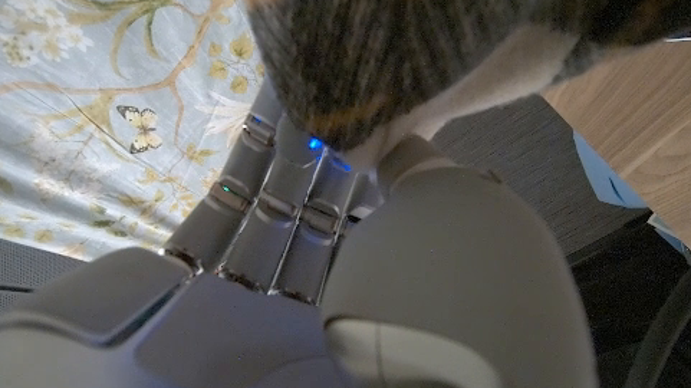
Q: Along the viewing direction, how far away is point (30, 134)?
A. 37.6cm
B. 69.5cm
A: A.
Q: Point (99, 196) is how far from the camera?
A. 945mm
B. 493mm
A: B.
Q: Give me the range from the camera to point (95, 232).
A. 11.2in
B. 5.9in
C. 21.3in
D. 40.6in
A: C.
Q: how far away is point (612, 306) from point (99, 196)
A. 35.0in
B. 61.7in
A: B.
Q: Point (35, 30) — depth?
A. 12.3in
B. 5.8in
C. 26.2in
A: A.
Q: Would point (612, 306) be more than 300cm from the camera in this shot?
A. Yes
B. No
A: B.
